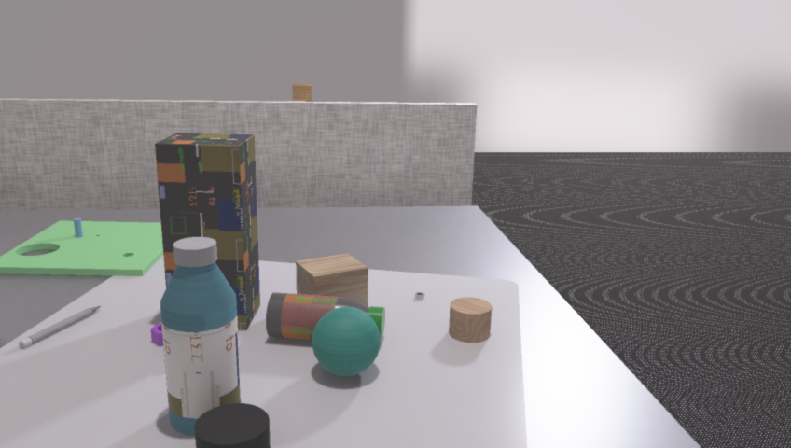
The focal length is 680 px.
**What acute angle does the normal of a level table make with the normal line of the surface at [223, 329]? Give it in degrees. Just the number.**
89

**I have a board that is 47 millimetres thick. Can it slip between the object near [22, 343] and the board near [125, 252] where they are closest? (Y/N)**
Y

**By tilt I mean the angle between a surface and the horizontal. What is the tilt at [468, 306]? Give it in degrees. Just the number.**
0

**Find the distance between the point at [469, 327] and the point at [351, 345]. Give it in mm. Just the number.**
145

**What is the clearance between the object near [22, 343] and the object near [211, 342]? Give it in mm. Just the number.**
194

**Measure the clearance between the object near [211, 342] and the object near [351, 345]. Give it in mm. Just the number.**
72

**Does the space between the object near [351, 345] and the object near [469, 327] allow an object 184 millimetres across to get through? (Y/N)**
N

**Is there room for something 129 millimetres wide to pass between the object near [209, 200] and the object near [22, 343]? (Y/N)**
N

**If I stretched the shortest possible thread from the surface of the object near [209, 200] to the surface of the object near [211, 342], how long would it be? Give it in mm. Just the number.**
125

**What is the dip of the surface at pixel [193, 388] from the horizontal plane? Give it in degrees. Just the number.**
90

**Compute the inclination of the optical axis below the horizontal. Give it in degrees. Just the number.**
17

